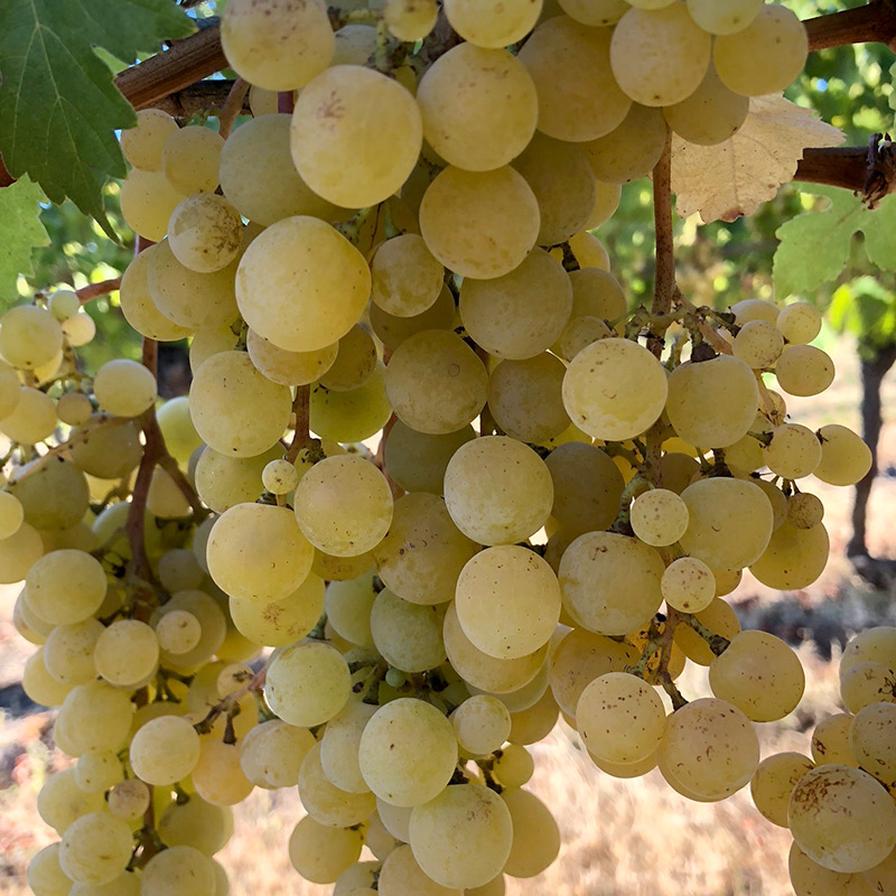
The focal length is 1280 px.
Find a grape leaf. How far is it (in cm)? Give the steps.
Location: (746, 159)
Endpoints: (677, 202), (818, 119)
Size in the image = √((818 − 677)² + (202 − 119)²) = 164 px
Actual size ≈ 2.9 cm
Distance = focal length × actual size ÷ size in the image = 1280 × 2.9 ÷ 164 = 22.6 cm
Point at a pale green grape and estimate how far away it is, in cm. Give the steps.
Location: (353, 129)
Endpoints: (353, 65), (358, 207)
Size in the image = √((358 − 353)² + (207 − 65)²) = 142 px
Actual size ≈ 1.6 cm
Distance = focal length × actual size ÷ size in the image = 1280 × 1.6 ÷ 142 = 14.4 cm
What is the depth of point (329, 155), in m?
0.14
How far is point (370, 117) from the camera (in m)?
0.14
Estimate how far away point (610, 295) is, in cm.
18.4
